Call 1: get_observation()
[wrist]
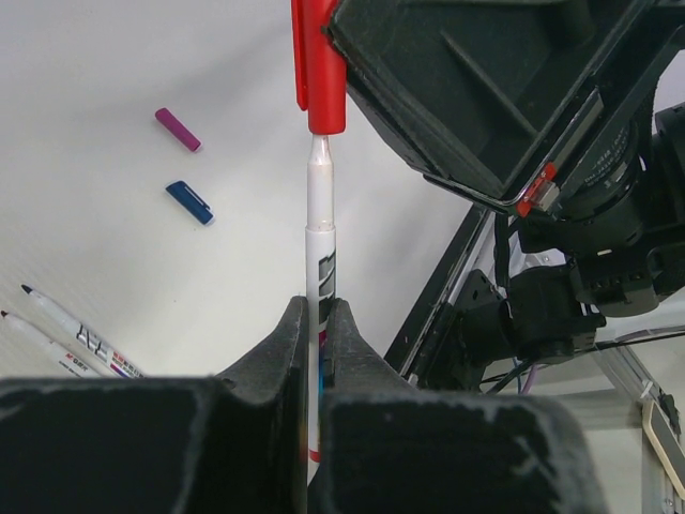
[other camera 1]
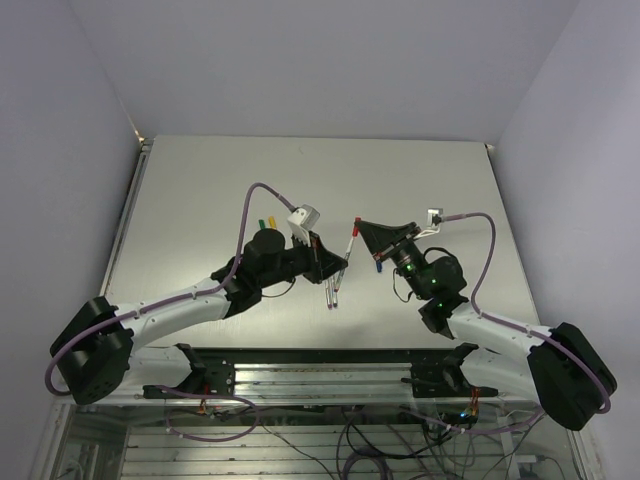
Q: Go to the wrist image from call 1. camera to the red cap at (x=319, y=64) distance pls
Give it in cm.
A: 11.3 cm
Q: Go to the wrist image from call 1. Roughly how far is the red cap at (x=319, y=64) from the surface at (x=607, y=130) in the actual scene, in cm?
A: 10.7 cm
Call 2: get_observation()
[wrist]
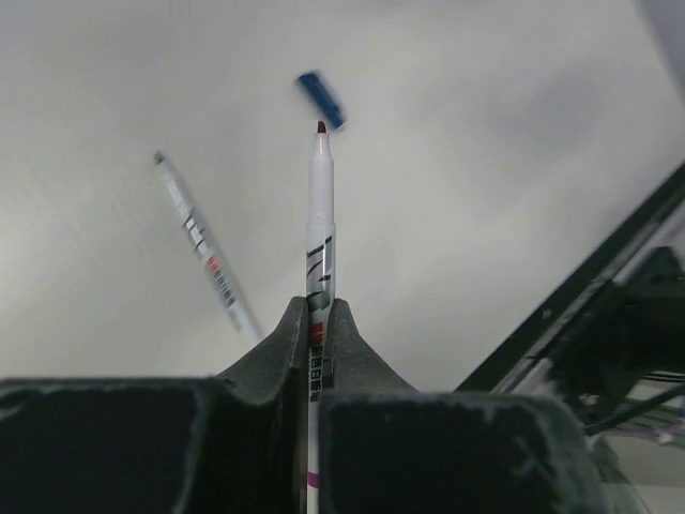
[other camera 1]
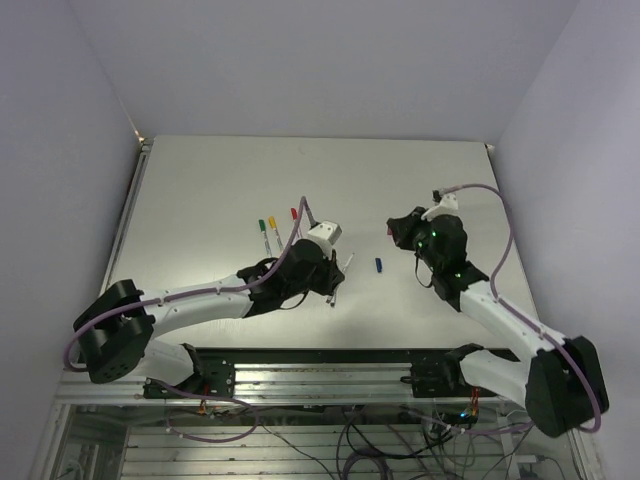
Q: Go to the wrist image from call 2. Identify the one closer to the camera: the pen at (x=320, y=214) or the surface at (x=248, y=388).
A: the surface at (x=248, y=388)
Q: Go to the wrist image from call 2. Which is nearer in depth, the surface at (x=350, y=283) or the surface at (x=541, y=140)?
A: the surface at (x=350, y=283)
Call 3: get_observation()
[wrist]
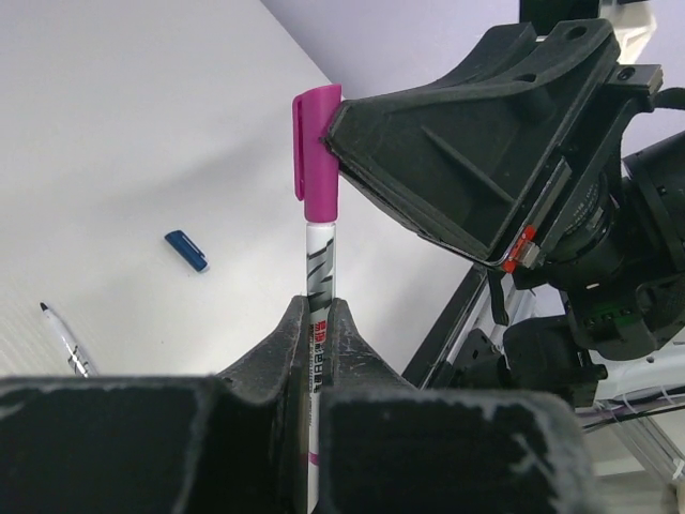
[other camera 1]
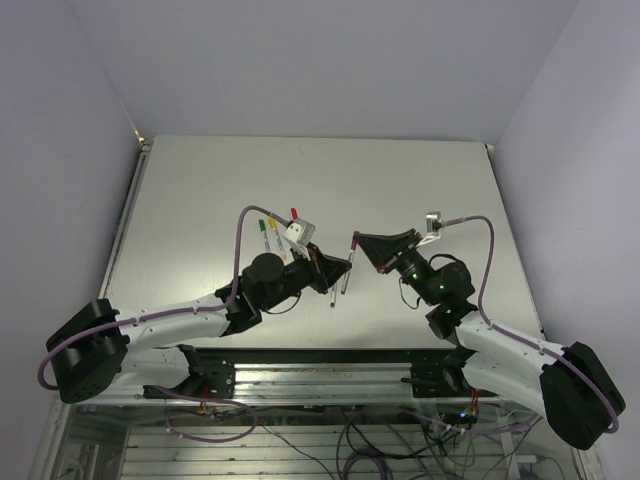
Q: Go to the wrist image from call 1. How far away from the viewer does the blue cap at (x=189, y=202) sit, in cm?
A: 33.8 cm
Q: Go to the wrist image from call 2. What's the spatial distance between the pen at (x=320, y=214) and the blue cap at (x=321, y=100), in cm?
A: 17.0 cm
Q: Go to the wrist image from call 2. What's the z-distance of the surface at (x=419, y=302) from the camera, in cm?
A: 30.3 cm
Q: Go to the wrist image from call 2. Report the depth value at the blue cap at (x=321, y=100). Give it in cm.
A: 28.0 cm
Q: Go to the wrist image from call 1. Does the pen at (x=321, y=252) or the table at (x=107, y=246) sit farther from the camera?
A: the table
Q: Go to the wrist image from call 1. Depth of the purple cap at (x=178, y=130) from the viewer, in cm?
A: 35.5 cm
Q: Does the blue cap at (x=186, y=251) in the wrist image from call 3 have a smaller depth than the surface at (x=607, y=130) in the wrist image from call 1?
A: no
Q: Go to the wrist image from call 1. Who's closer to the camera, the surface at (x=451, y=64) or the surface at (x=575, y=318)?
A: the surface at (x=451, y=64)
